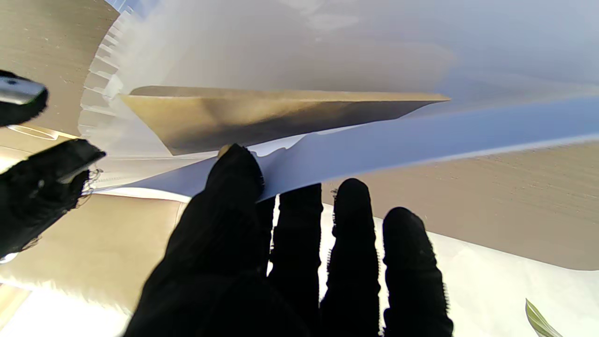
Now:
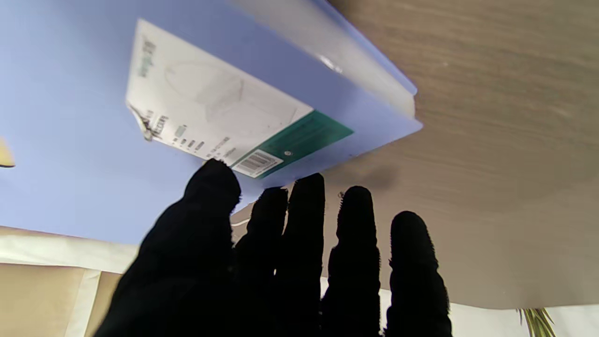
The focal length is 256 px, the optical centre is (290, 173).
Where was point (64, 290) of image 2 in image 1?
[165, 217]
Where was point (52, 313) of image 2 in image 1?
[156, 235]
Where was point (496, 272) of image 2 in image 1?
out of view
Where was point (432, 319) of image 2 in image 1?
on the gripper
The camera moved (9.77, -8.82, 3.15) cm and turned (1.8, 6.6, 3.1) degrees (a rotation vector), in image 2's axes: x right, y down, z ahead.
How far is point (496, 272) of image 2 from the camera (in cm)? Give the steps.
Same point in image 1: out of view, so can't triangulate
Estimated depth ≈ 27.4 cm
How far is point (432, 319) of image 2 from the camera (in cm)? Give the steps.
Same point in image 1: it moves with the camera, so can't triangulate
Estimated depth ≈ 9.9 cm
